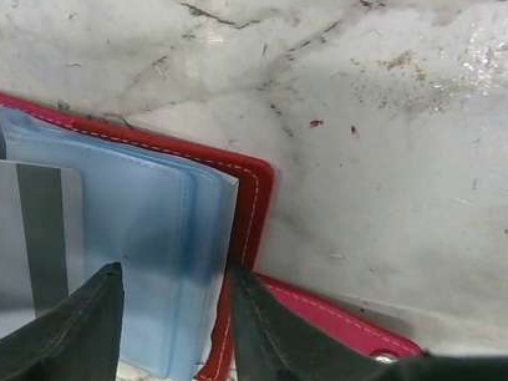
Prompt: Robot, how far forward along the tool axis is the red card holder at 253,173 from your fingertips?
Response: 0.011 metres

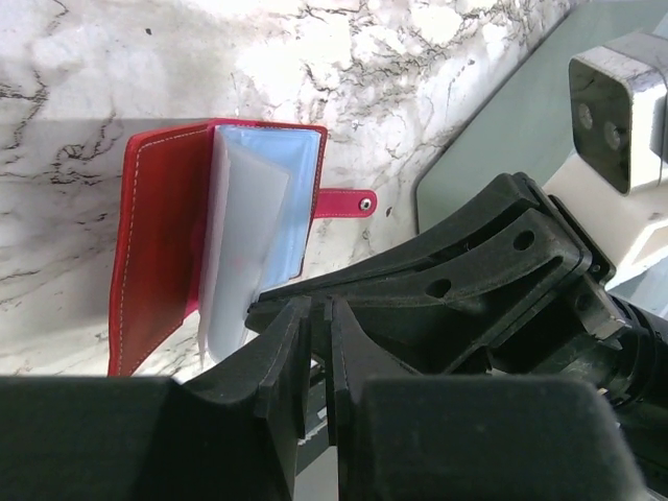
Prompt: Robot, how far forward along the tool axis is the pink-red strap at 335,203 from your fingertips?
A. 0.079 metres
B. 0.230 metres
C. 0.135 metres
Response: C

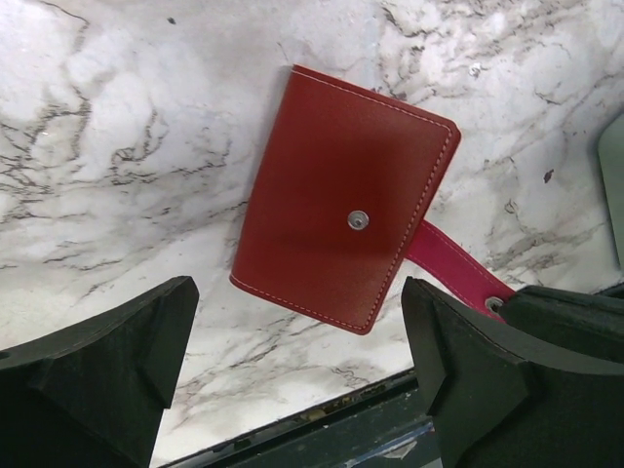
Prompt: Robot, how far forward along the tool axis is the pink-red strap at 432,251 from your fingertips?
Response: 0.022 metres

